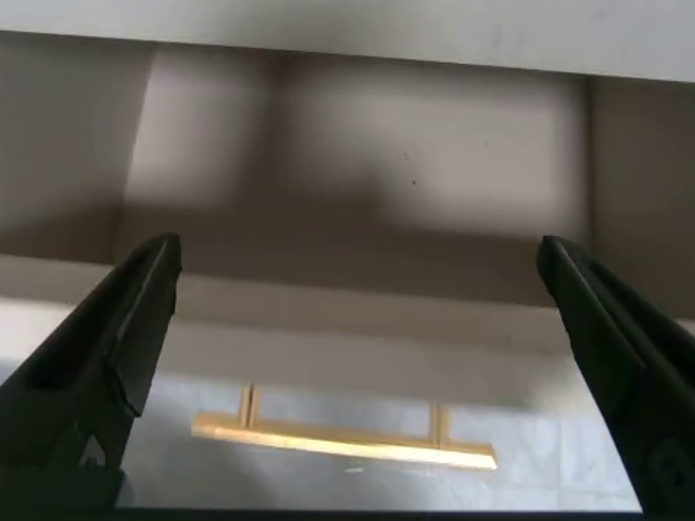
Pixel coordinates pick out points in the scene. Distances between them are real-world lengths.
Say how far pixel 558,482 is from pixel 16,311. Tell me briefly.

Estimated: 70.2 cm.

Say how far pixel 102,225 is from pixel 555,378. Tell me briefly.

Estimated: 28.2 cm.

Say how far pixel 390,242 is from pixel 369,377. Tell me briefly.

Estimated: 18.0 cm.

